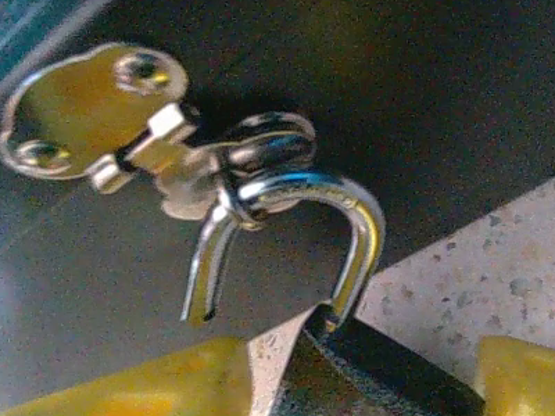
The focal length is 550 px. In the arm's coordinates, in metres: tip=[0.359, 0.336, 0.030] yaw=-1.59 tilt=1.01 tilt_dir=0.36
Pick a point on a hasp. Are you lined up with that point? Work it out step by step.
Hasp: at (89, 108)
Where the gripper would land if it went straight down: (362, 363)
Error right in the picture ≈ 0.002 m
Error up in the picture ≈ 0.021 m
Picture right, in the arm's axes = (cos(yaw), sin(yaw)) = (cos(-1.59), sin(-1.59)) = (-0.019, -1.000)
Picture up, in the arm's axes = (-sin(yaw), cos(yaw)) = (1.000, -0.019)
Move = error right × picture right + error up × picture up = 0.002 × (-0.019, -1.000) + 0.021 × (1.000, -0.019) = (0.021, -0.002) m
Goal = tip + move = (0.359, 0.336) + (0.021, -0.002) = (0.380, 0.334) m
Distance to move = √(0.021² + (-0.002)²) = 0.021 m
Lined up (within 0.02 m)? 0.021 ≥ 0.02, so no
